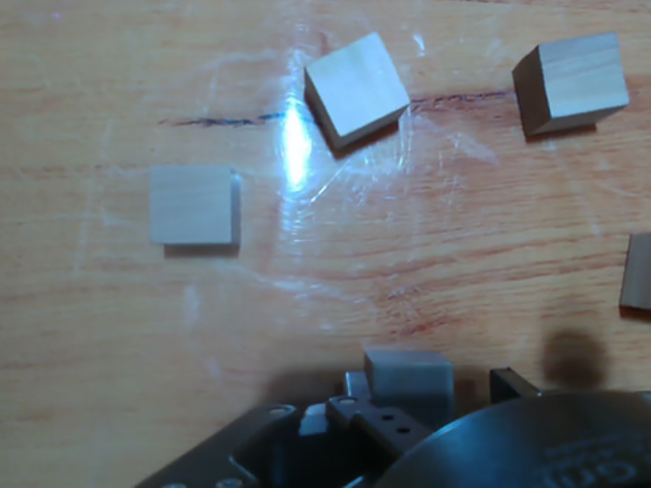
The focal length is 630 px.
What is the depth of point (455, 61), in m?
0.264
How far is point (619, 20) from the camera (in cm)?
26.6
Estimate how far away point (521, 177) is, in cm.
26.4
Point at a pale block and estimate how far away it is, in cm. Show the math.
Pixel: (357, 93)
Edge pixels: (335, 52), (374, 129)
Apparent size = √((374 - 335)² + (129 - 52)²) = 86 px
Real size ≈ 3.1 cm
Depth = focal length × real size / apparent size = 630 × 3.1 / 86 = 22.7 cm
